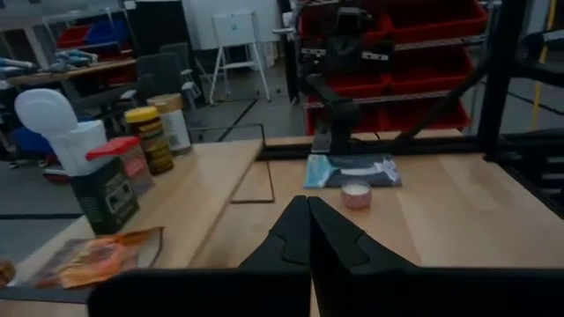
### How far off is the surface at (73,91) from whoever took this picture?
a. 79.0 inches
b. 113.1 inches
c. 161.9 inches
b

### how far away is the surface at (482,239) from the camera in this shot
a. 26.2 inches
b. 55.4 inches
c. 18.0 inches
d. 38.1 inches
c

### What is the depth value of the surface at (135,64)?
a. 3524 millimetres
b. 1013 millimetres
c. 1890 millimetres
a

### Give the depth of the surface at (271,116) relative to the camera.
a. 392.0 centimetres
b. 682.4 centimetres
a

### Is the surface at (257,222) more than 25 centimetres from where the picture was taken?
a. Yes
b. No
a

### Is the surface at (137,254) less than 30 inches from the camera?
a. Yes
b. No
a

